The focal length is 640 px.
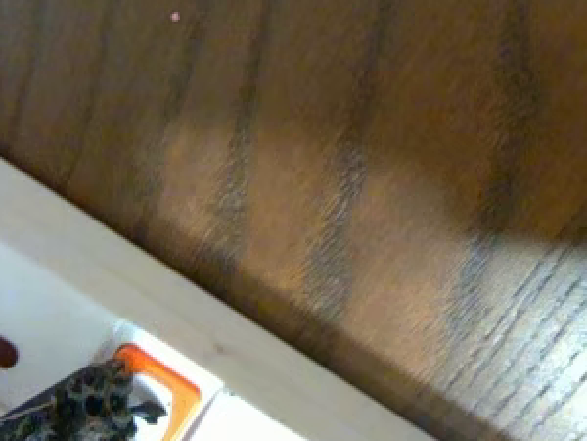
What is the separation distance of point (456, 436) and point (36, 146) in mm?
95

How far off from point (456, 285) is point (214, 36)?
58 mm

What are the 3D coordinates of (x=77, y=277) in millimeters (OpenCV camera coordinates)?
(-34, 9, 113)

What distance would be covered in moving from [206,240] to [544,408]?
0.069m

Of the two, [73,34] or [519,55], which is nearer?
[519,55]

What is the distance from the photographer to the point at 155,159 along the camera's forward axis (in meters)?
0.119

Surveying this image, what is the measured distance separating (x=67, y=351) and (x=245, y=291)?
0.100 feet

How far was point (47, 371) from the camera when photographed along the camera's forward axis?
0.112 metres

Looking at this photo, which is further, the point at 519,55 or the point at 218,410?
the point at 218,410

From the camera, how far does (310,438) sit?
0.354ft

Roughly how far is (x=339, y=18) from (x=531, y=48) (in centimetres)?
3.0

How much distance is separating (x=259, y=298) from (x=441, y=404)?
3.9cm

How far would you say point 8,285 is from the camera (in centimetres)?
11.2

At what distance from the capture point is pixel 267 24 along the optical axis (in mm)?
101

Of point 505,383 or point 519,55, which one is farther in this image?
point 505,383

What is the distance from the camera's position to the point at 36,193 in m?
0.121

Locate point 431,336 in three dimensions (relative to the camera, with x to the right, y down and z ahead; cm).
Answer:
(2.5, 2.1, 11.3)

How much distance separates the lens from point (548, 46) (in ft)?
0.285

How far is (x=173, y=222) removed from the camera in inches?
4.83

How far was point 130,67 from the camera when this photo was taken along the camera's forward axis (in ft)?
0.371

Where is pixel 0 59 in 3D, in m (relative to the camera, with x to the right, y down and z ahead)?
(-0.051, -0.029, 0.122)
